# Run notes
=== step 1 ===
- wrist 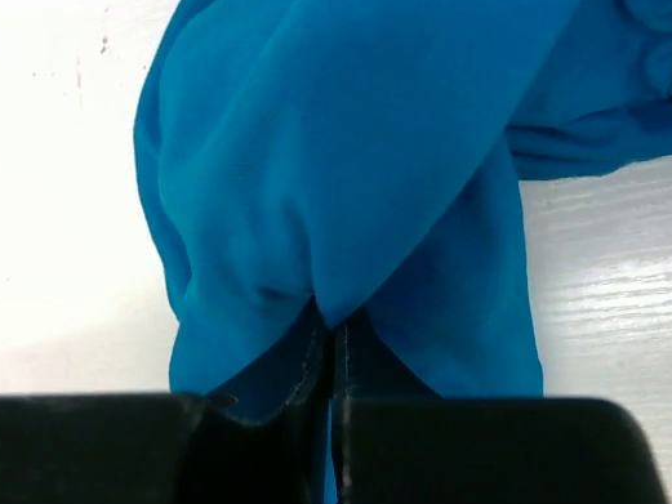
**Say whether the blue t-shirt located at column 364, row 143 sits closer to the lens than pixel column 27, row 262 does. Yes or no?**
yes

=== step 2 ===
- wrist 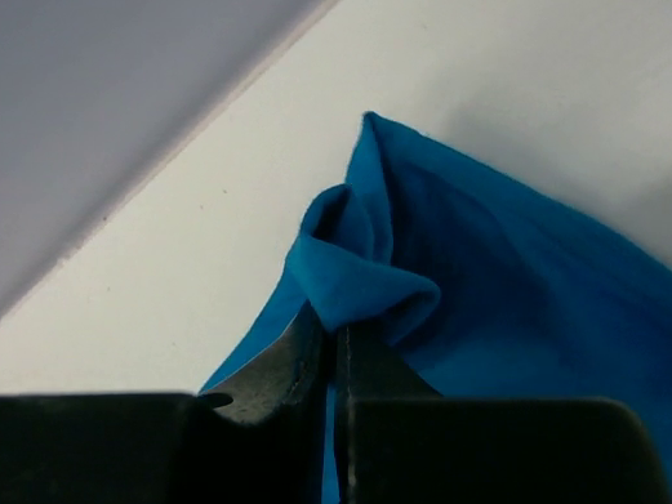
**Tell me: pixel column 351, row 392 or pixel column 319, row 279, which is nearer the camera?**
Pixel column 351, row 392, by the look of it.

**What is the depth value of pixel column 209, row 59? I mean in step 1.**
146mm, roughly.

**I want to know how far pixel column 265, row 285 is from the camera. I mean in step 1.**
139mm.

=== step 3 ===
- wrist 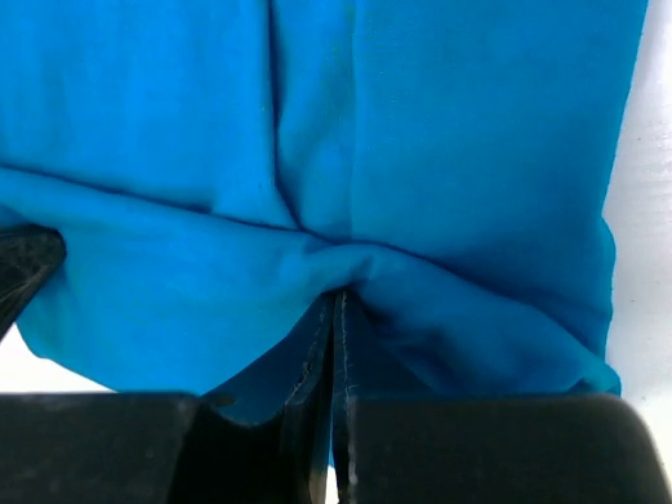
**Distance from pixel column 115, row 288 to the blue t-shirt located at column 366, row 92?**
It's about 127mm.

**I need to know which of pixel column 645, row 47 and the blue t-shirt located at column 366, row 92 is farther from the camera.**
Looks like the blue t-shirt located at column 366, row 92.

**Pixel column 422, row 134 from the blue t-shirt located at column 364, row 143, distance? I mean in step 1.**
It comes to 14mm.

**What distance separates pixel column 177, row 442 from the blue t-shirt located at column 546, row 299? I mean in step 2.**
Close to 156mm.

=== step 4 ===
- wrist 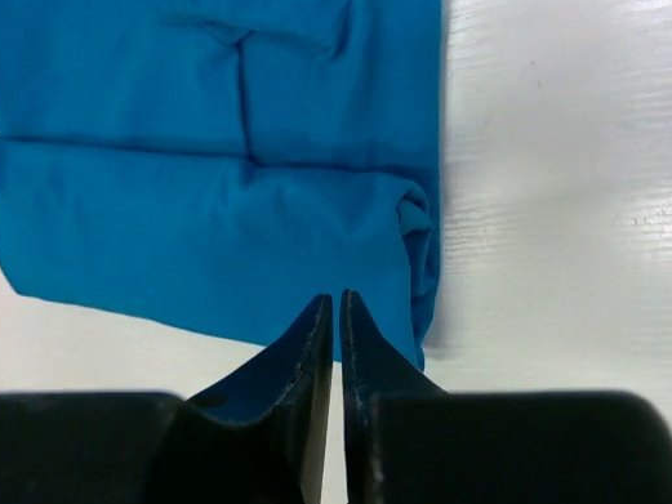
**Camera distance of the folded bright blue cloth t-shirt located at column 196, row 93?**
Looks like 220mm.

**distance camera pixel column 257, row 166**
The depth is 221mm.

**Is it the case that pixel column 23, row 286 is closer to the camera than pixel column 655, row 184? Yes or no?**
no

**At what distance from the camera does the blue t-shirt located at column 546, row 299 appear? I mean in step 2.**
Maybe 167mm.

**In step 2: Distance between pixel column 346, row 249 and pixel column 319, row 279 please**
roughly 25mm

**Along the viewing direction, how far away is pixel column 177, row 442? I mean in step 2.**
Around 33mm.

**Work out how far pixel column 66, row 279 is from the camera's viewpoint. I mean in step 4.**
272mm or so.

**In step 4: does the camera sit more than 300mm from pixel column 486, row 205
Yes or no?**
no

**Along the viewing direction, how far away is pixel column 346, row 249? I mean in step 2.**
Looks like 152mm.

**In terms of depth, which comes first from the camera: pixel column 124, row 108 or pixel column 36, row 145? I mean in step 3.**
The nearer one is pixel column 124, row 108.

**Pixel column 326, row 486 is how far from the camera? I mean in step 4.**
Roughly 56mm.

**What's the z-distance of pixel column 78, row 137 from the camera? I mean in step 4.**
Around 259mm.

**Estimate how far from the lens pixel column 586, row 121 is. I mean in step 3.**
Maybe 101mm.

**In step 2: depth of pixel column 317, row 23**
217mm.

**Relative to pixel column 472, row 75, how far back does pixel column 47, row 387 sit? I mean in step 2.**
Around 182mm, I think.

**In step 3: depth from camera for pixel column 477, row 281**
It's about 126mm away.

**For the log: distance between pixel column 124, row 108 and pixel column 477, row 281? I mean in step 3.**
Close to 121mm.

